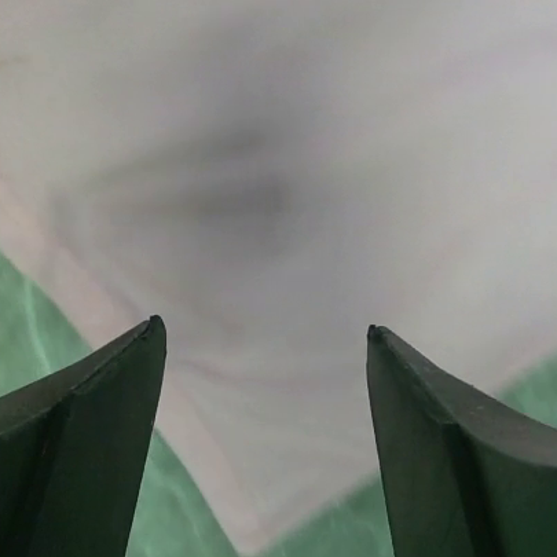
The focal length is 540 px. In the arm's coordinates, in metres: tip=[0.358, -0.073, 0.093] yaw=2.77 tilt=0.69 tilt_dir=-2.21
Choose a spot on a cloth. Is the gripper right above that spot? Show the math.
Cloth: at (277, 146)
Where the gripper would land: (233, 274)
Error right in the picture ~ 0.017 m
Error up in the picture ~ 0.052 m
Picture right, in the arm's axes = (cos(yaw), sin(yaw)) = (cos(2.77), sin(2.77)) = (-0.932, 0.363)
Picture up, in the arm's axes = (-sin(yaw), cos(yaw)) = (-0.363, -0.932)
Move = error right * picture right + error up * picture up = 0.017 * (-0.932, 0.363) + 0.052 * (-0.363, -0.932) = (-0.035, -0.042) m
Goal = tip + move = (0.358, -0.073) + (-0.035, -0.042) = (0.323, -0.115) m
Length of the move = sqrt((-0.035)**2 + (-0.042)**2) = 0.055 m
Lined up (within 0.02 m)? 0.055 >= 0.02, so no
